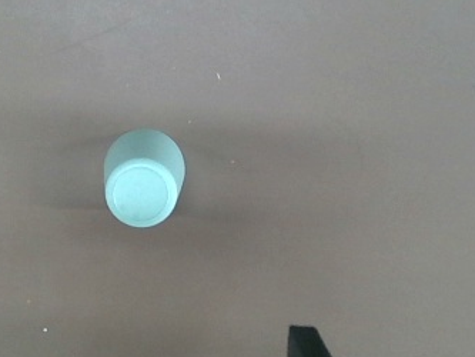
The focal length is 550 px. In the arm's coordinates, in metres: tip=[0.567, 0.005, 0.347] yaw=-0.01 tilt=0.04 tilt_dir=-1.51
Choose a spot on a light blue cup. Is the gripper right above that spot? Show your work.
Light blue cup: at (143, 164)
Spot straight below the gripper: (149, 164)
Offset right in the image ≈ -0.005 m
Offset up in the image ≈ 0.000 m
Image right, in the arm's axes = (cos(yaw), sin(yaw)) = (cos(-0.01), sin(-0.01)) = (1.000, -0.010)
Image up, in the arm's axes = (-sin(yaw), cos(yaw)) = (0.010, 1.000)
Move = offset right × image right + offset up × image up = -0.005 × (1.000, -0.010) + 0.000 × (0.010, 1.000) = (-0.005, 0.000) m
Goal = tip + move = (0.567, 0.005) + (-0.005, 0.000) = (0.562, 0.005) m
Distance to move = √((-0.005)² + 0.000²) = 0.005 m
Lined up (within 0.02 m)? 0.005 < 0.02, so yes
